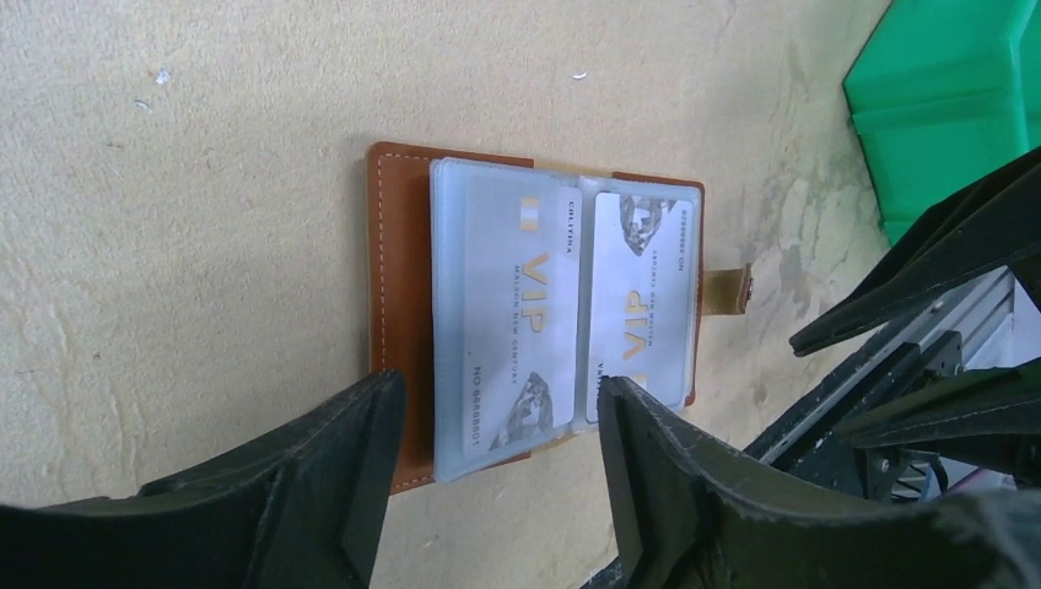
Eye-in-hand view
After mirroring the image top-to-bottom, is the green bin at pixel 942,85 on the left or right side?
Right.
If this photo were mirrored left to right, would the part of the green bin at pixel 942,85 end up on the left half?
Yes.
